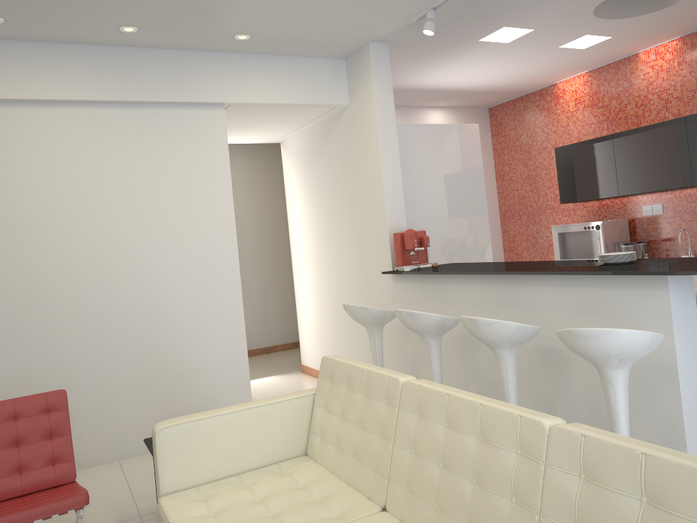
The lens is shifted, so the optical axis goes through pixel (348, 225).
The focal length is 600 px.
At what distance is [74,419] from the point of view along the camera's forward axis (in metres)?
4.48

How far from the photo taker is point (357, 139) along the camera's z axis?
5.54 meters

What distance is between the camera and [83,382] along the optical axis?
178 inches

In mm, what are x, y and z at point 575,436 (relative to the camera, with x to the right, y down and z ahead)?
(606, 563, 1609)

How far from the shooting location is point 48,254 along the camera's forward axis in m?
4.48

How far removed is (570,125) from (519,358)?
4299 mm

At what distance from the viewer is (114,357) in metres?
4.64

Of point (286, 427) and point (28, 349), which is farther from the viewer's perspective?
point (28, 349)

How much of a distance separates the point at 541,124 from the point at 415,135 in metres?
2.83

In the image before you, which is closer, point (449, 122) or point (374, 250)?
point (374, 250)

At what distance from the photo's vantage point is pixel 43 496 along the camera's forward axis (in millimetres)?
3079

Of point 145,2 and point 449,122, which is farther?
point 449,122

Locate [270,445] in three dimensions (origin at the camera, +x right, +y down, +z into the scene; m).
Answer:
(-0.38, 1.07, 2.94)

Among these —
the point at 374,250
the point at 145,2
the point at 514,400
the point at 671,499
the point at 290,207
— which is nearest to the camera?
the point at 671,499

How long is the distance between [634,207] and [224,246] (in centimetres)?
443

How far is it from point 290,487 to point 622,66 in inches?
230

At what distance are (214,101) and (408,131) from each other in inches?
69.1

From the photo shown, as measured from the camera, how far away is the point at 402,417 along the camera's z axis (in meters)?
2.34

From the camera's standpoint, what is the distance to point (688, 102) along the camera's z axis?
5932 mm

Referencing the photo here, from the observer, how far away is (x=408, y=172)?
5.50 metres

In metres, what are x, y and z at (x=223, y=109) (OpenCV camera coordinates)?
(-1.07, -1.00, 5.16)

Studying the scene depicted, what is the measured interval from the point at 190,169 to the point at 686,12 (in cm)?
449

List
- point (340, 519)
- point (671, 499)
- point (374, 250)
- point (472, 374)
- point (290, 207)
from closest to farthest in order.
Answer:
point (671, 499) → point (340, 519) → point (472, 374) → point (374, 250) → point (290, 207)
